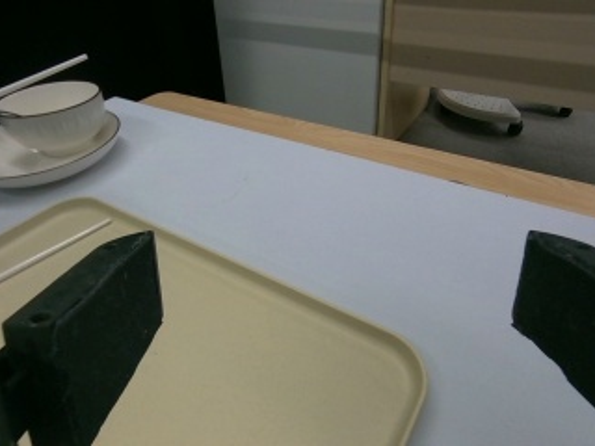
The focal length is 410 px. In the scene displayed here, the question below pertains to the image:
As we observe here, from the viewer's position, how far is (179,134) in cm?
53.5

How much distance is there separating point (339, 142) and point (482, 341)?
12.56 inches

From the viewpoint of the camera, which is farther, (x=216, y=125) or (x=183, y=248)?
(x=216, y=125)

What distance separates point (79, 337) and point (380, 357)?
22.2cm

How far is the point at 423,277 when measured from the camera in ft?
1.015

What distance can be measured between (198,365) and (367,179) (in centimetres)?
25.4

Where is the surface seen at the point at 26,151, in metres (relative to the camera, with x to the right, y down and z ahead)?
(-0.341, -0.090, 0.509)

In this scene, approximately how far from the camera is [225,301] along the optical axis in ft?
0.982

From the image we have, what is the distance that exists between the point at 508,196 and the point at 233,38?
4.904ft

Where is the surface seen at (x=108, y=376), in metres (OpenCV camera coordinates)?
(-0.033, 0.027, 0.071)

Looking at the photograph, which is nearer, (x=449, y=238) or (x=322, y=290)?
(x=322, y=290)

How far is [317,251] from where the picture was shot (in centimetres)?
34.0

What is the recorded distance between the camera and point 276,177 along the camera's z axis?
43.5 cm

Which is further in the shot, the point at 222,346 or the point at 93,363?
the point at 222,346

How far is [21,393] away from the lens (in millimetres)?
59

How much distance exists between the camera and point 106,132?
1.594 ft

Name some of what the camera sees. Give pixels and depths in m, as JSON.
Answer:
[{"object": "beige tray", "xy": [214, 370], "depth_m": 0.255}]

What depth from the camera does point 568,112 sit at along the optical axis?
5.972ft
